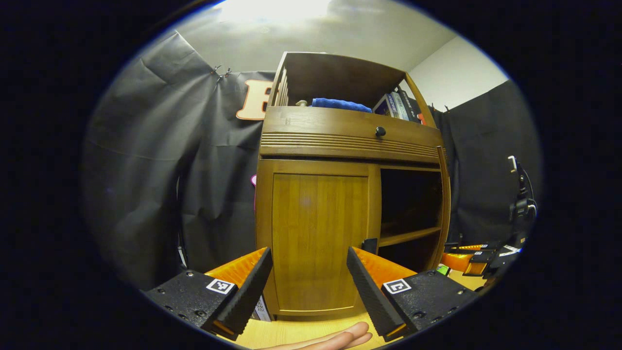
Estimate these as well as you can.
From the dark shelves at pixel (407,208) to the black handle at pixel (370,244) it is 40.0 centimeters.
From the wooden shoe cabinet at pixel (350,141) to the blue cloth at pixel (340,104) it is 14.1 centimeters.
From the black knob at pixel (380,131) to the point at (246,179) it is 59.1 centimeters.
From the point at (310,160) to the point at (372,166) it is 14.0 centimeters.
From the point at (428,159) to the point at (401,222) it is 35.5 centimeters.
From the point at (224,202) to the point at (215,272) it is 62.8 centimeters.
